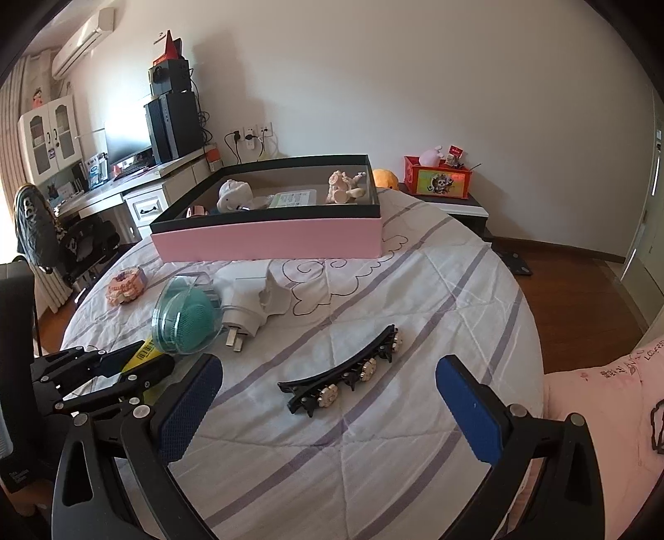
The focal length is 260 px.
<question>Which is farther from the spot the photo was taken from, point column 152, row 302 or point column 472, row 148? Tell me briefly.</question>
<answer>I think point column 472, row 148.</answer>
<question>Where along the depth axis is point column 261, row 304, counting from the camera (meters)? Tell me briefly.</question>
<answer>Around 0.193 m.</answer>
<question>Along the camera's depth axis, how much farther is point column 264, row 288 than point column 347, row 445 (meters)? Tell me briefly.</question>
<answer>It's 0.064 m deeper.</answer>
<question>How far is point column 154, row 353 from me, looking through this camera (meters)? Tell me briefly.</question>
<answer>0.161 m, roughly.</answer>
<question>Range to point column 233, row 129 (meters)? Tell me briefly.</question>
<answer>I'd say 1.221 m.</answer>
